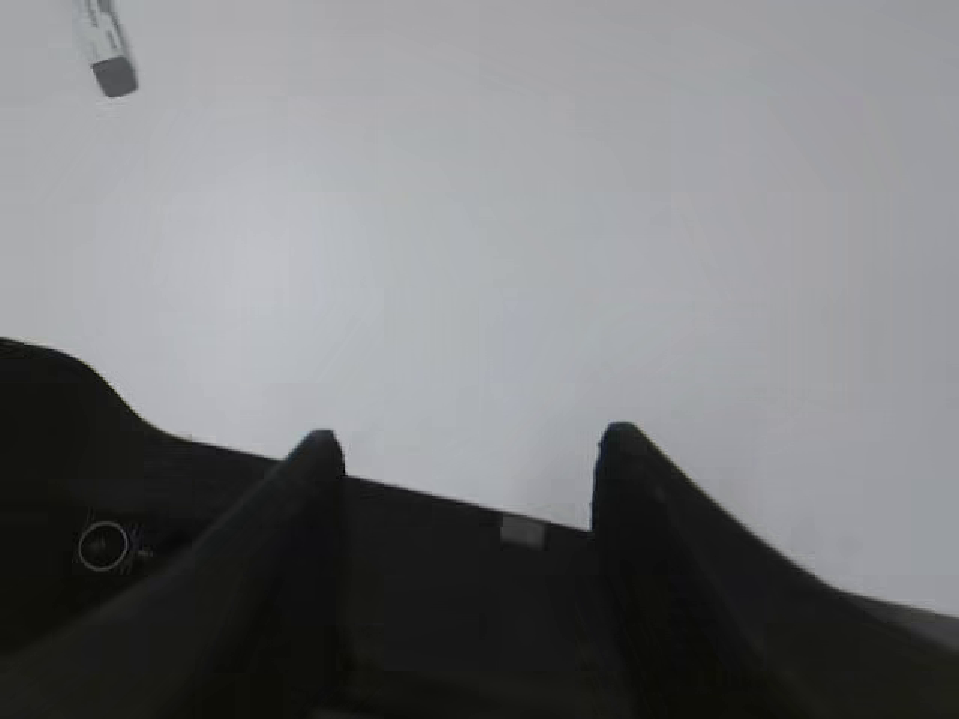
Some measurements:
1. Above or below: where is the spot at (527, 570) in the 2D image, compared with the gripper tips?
below
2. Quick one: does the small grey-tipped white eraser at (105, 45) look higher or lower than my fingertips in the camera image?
higher
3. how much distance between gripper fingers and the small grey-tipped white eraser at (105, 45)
0.301 metres
